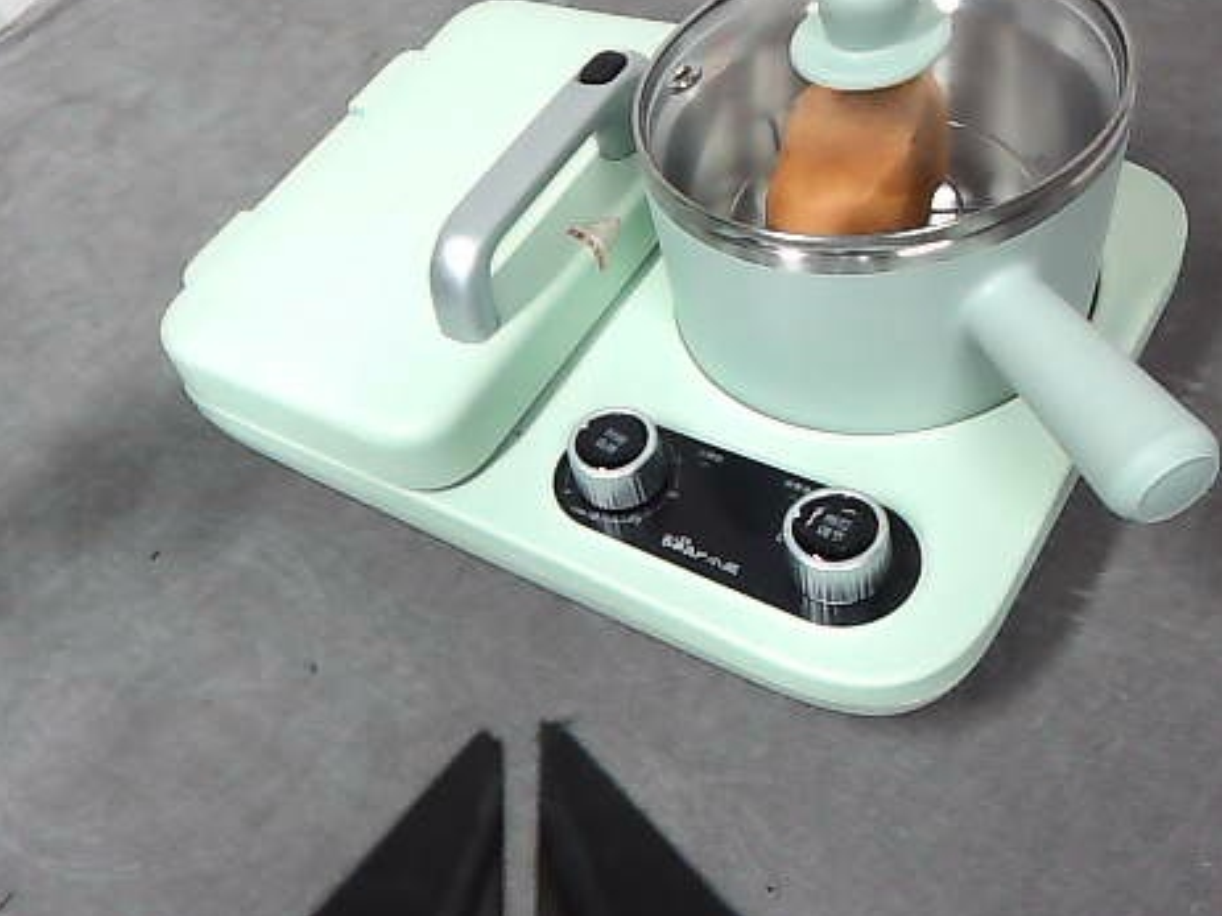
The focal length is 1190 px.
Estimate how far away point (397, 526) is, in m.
0.52
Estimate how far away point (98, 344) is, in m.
0.65
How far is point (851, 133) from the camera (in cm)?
39.1
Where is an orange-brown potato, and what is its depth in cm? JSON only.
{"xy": [867, 157], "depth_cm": 38.7}
